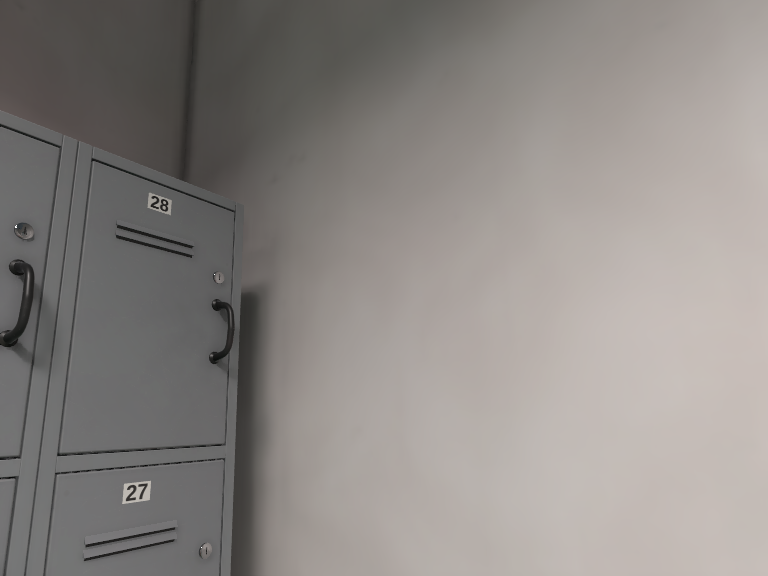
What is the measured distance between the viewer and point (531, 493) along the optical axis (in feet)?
2.46

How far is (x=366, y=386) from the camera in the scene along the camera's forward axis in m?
0.95

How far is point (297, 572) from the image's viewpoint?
38.00 inches

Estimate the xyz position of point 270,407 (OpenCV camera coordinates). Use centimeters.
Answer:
(-23.2, 24.4, 108.3)

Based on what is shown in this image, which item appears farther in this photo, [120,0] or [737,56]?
[120,0]

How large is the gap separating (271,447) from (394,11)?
0.92 metres

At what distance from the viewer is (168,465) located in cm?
78.5

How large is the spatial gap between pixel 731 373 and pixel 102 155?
89.7 cm

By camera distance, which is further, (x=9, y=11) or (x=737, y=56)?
(x=9, y=11)

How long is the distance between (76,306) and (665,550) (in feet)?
2.68

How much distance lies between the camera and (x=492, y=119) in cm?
90.0

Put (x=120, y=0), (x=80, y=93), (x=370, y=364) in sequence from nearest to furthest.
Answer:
1. (x=370, y=364)
2. (x=80, y=93)
3. (x=120, y=0)

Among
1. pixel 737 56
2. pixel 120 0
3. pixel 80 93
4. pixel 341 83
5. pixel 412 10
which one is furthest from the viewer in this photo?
pixel 120 0

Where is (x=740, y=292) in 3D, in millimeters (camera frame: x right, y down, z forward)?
(436, 5, 648)

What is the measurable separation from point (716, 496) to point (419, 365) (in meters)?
0.44

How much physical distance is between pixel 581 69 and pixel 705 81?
17.7cm

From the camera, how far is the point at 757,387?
62.1 centimetres

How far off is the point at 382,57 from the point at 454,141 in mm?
284

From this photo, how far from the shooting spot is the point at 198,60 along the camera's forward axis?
150.3 centimetres

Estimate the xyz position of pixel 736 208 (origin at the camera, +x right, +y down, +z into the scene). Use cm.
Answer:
(44.4, -10.0, 66.7)

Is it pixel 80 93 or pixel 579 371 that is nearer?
pixel 579 371

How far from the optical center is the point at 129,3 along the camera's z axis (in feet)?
4.56

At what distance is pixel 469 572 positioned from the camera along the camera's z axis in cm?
78.0
